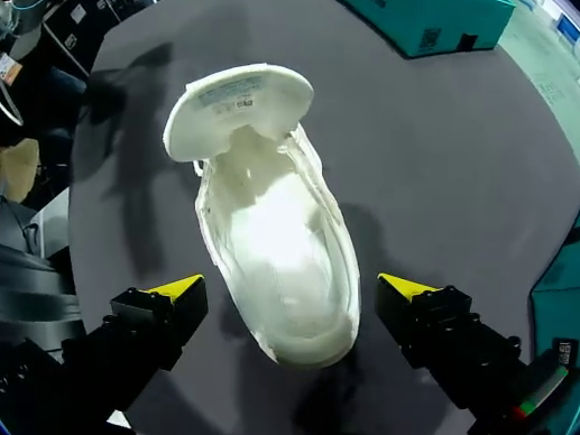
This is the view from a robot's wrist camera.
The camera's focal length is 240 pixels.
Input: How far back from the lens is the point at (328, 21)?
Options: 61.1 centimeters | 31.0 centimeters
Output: 31.0 centimeters
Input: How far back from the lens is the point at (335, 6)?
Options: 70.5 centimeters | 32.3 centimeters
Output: 32.3 centimeters
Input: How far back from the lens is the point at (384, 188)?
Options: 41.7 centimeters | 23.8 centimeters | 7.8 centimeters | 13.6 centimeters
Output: 23.8 centimeters
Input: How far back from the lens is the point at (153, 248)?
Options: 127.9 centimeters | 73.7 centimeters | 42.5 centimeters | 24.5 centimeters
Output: 24.5 centimeters
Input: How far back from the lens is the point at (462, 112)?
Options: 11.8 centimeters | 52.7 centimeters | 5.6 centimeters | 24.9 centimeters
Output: 24.9 centimeters
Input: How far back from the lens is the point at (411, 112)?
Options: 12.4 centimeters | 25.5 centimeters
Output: 25.5 centimeters
